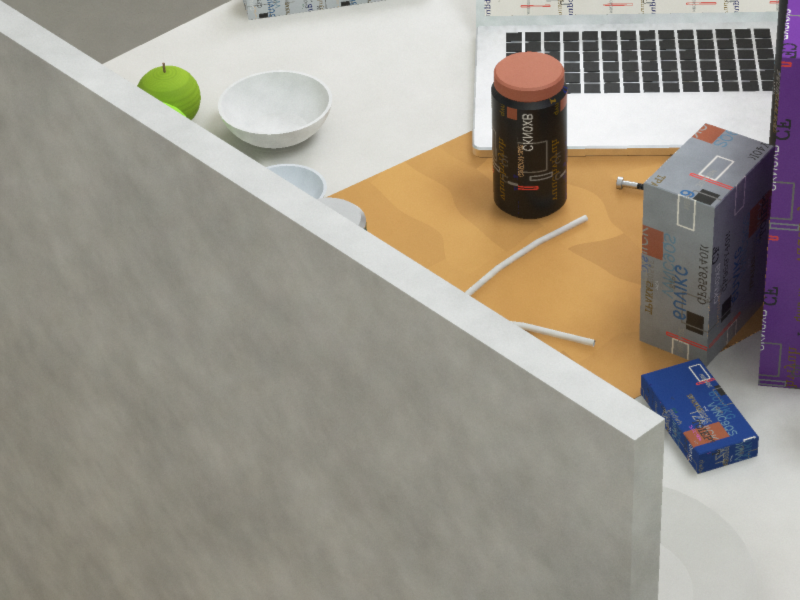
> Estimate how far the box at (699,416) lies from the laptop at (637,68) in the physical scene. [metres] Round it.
roughly 0.5 m
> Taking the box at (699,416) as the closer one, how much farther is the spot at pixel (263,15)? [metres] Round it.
roughly 0.5 m
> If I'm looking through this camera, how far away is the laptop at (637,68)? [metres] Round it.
roughly 2.2 m
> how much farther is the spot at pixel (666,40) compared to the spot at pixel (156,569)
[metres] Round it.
roughly 0.7 m
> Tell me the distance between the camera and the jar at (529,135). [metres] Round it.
roughly 2.0 m
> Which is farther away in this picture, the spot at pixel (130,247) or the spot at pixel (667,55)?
the spot at pixel (667,55)
